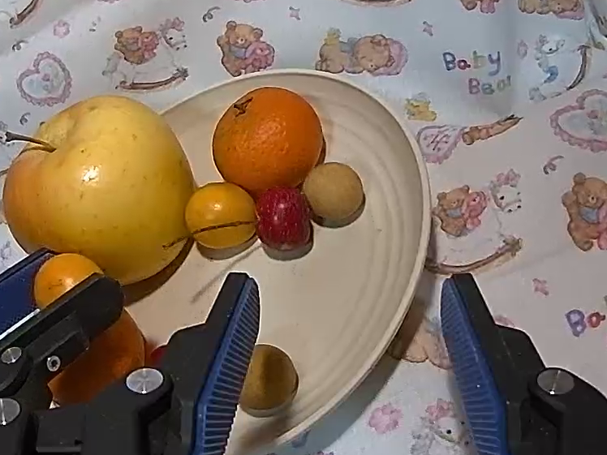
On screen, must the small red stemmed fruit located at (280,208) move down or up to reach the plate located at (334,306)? down
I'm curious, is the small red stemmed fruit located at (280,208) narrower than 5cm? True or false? true
